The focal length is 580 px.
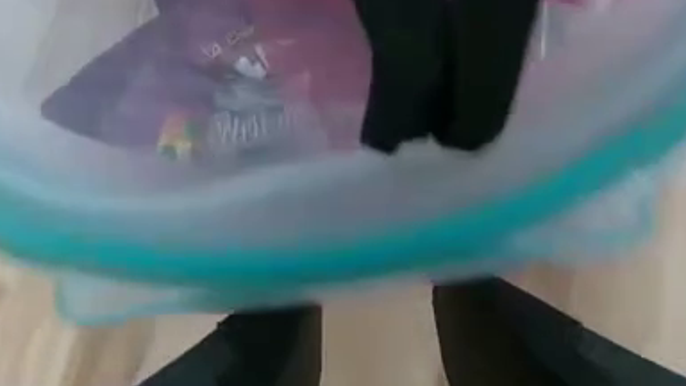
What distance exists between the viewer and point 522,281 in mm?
150

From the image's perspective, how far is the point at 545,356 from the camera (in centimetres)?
6.7

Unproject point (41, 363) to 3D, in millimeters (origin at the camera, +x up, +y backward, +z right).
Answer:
(-47, -157, -83)

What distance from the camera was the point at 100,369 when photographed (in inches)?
6.09

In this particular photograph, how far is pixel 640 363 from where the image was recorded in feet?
0.216

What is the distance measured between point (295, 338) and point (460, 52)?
0.150 ft

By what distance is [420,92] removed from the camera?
8.8 centimetres

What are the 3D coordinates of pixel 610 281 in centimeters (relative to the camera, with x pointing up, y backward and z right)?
(-2.2, -14.7, 6.7)

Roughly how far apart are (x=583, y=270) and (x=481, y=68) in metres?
0.086

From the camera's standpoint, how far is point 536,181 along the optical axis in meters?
0.088

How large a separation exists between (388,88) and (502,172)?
22mm

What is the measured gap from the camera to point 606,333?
0.143 metres

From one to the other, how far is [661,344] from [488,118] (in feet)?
0.297

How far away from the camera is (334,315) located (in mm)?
153

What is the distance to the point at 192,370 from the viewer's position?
0.205ft

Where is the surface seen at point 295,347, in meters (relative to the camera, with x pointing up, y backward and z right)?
(-0.019, -0.070, -0.006)
